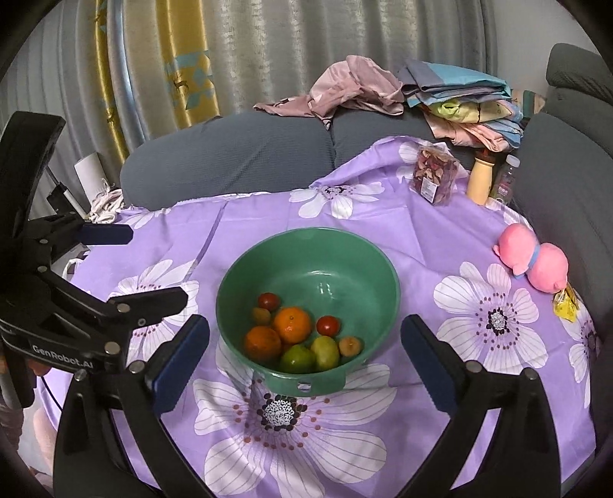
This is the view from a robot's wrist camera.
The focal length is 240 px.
(1) Find the depth of the spot at x=151, y=119.
Solution: Roughly 0.818 metres.
(2) Which is nearer to the camera, would you say: the spot at x=402, y=242 or the spot at x=427, y=309?
Solution: The spot at x=427, y=309.
(3) How far is the spot at x=151, y=119 from the spot at x=451, y=97?
Solution: Roughly 1.202 metres.
(4) Tell me the distance from the viewpoint to the spot at x=322, y=154.
Solution: Roughly 0.585 metres.
(5) How far off is the spot at x=451, y=97 from whoever took this picture?
Solution: Roughly 0.377 metres.
(6) From where this photo was taken, how far away is the spot at x=336, y=59?
Solution: Roughly 0.753 metres.
